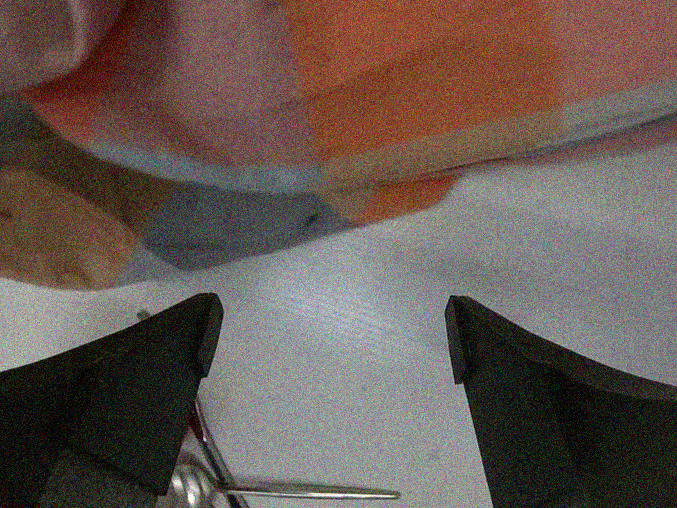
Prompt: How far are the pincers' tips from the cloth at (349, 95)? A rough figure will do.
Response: 4 in

